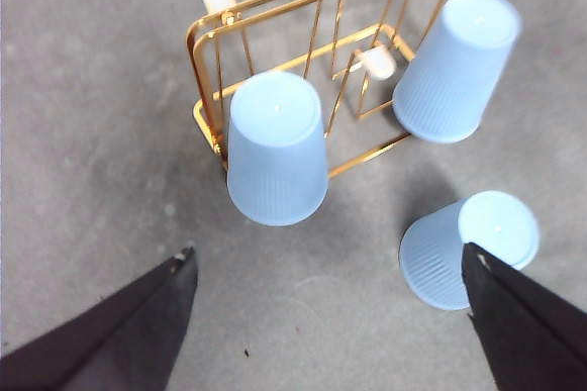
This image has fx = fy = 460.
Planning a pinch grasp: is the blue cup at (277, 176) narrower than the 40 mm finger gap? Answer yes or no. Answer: no
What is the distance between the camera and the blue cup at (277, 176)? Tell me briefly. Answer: The blue cup at (277, 176) lies at roughly 299 mm from the camera.
